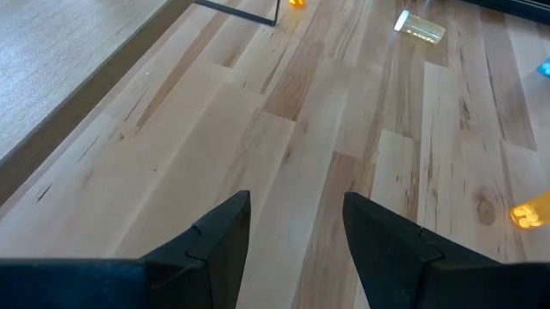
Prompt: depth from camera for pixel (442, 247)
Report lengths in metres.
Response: 0.064m

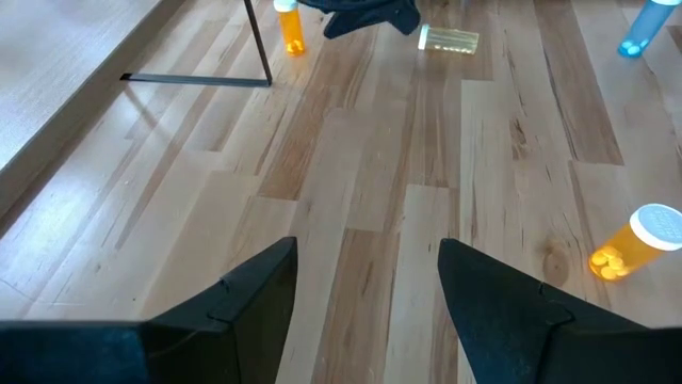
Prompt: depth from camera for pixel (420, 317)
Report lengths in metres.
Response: 0.231m

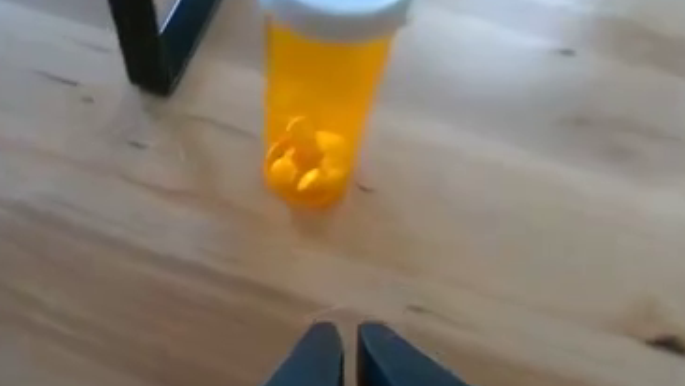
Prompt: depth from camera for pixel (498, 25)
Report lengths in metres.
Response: 0.189m

